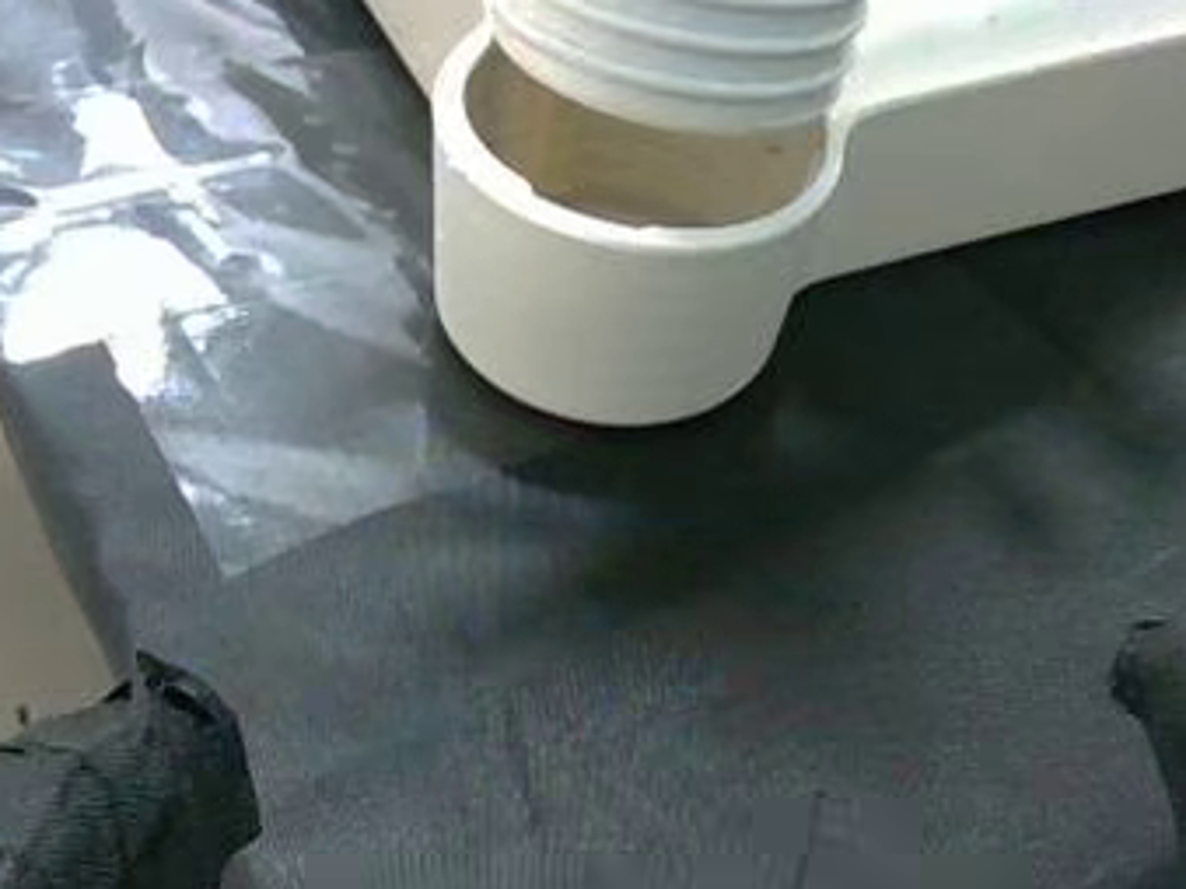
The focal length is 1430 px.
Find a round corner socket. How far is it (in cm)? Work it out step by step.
Pixel: (620, 260)
Edges: (434, 198), (792, 295)
Span in the image = √((792 − 434)² + (295 − 198)²) = 371 px
Real span ≈ 5.5 cm
Depth = focal length × real span ÷ span in the image = 1430 × 5.5 ÷ 371 = 21.2 cm
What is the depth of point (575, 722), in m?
0.199
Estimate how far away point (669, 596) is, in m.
0.214
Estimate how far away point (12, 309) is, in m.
0.232
